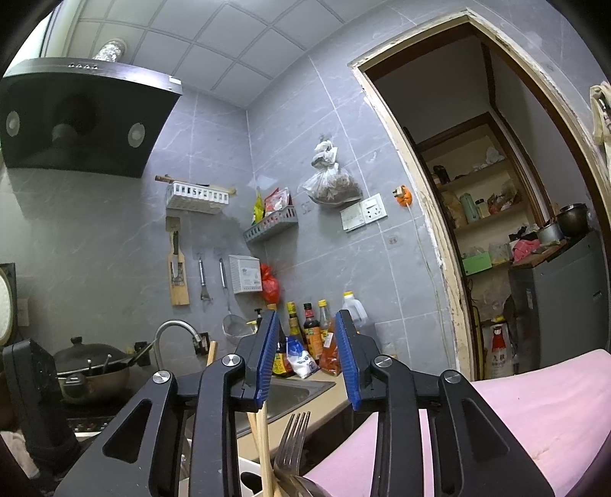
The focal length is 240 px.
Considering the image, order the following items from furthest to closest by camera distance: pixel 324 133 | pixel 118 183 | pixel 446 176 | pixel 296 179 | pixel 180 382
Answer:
pixel 446 176, pixel 296 179, pixel 324 133, pixel 118 183, pixel 180 382

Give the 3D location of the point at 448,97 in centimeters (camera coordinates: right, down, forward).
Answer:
(124.2, -134.5, 137.7)

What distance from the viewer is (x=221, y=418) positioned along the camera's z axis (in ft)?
0.183

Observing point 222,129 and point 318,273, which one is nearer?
point 318,273

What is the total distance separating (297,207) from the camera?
40.36 inches

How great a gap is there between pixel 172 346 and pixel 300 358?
1.503 ft

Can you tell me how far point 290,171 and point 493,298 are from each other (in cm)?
177.4

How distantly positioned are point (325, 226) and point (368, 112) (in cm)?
50.7

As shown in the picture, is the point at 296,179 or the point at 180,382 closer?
the point at 180,382

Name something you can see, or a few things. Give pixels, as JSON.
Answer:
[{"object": "fork", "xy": [294, 440]}]

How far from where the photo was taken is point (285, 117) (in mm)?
1109

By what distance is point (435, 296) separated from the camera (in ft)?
2.094

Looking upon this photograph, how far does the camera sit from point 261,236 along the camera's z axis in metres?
1.063

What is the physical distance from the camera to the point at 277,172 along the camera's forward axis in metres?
1.125

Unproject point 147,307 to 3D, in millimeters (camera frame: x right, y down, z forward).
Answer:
(-538, 181, 670)

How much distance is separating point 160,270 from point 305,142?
0.833 m

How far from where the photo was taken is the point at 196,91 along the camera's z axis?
1102 millimetres

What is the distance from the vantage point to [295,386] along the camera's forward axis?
639 millimetres
